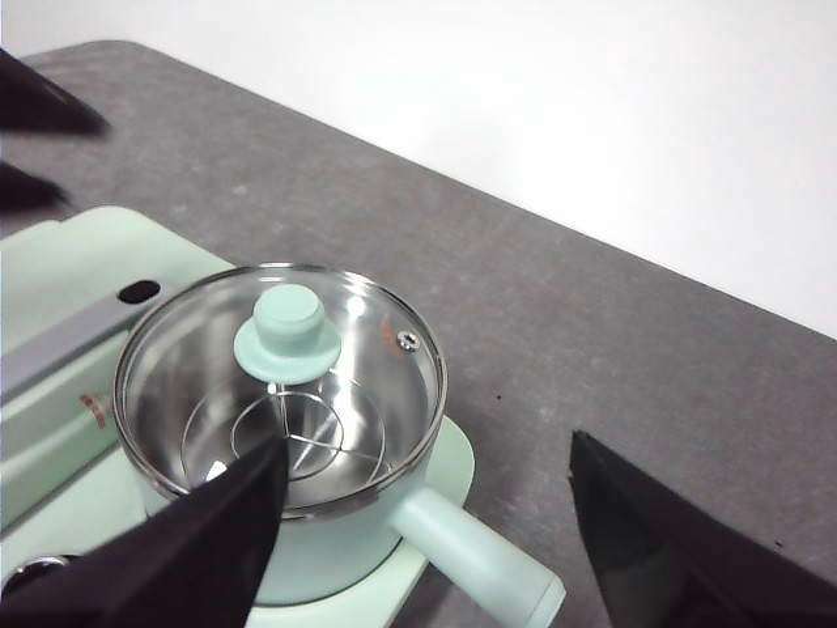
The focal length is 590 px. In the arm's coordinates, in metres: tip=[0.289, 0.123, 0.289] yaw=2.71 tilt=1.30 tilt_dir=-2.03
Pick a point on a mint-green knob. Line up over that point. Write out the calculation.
Mint-green knob: at (285, 343)
Going straight down, the gripper lands: below the picture
Error right in the picture: about -0.055 m
Error up in the picture: about 0.120 m
Picture right, in the arm's axes = (cos(yaw), sin(yaw)) = (cos(2.71), sin(2.71)) = (-0.908, 0.418)
Picture up, in the arm's axes = (-sin(yaw), cos(yaw)) = (-0.418, -0.908)
Move = error right * picture right + error up * picture up = -0.055 * (-0.908, 0.418) + 0.120 * (-0.418, -0.908) = (0.000, -0.132) m
Target = tip + move = (0.289, 0.123) + (0.000, -0.132) = (0.289, -0.009) m
Length of the move = sqrt(0.000^2 + (-0.132)^2) = 0.132 m
Lined up to begin with (within 0.02 m)? 0.132 >= 0.02, so no
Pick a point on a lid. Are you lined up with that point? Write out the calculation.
Lid: at (309, 353)
Going straight down, the gripper lands: below the picture
Error right in the picture: about -0.046 m
Error up in the picture: about 0.123 m
Picture right, in the arm's axes = (cos(yaw), sin(yaw)) = (cos(2.71), sin(2.71)) = (-0.908, 0.418)
Picture up, in the arm's axes = (-sin(yaw), cos(yaw)) = (-0.418, -0.908)
Move = error right * picture right + error up * picture up = -0.046 * (-0.908, 0.418) + 0.123 * (-0.418, -0.908) = (-0.010, -0.131) m
Target = tip + move = (0.289, 0.123) + (-0.010, -0.131) = (0.279, -0.008) m
Length of the move = sqrt((-0.010)^2 + (-0.131)^2) = 0.131 m
Lined up (within 0.02 m)? 0.131 >= 0.02, so no
